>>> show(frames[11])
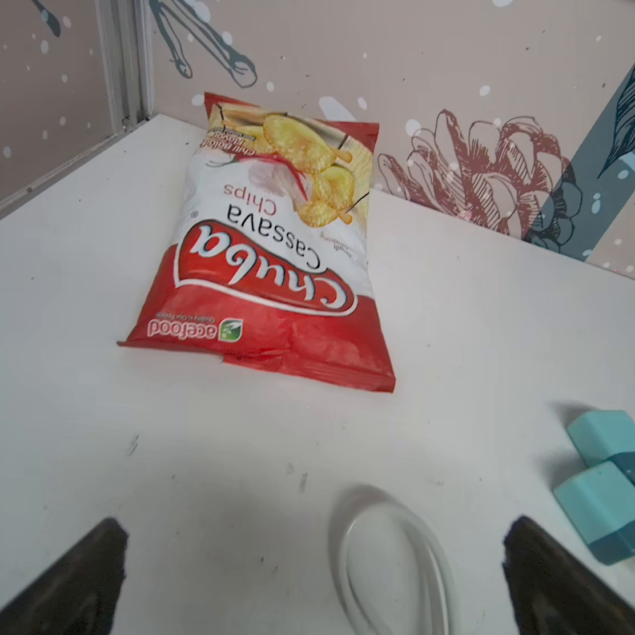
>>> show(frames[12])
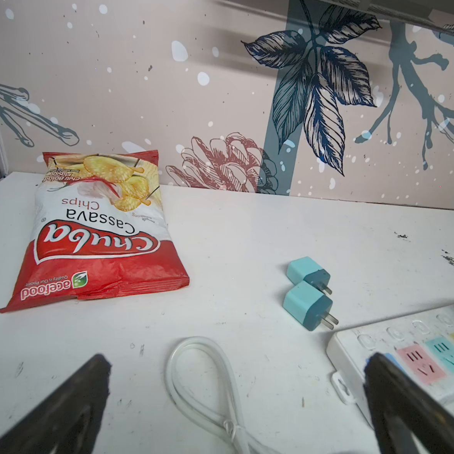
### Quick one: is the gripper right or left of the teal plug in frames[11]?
Left

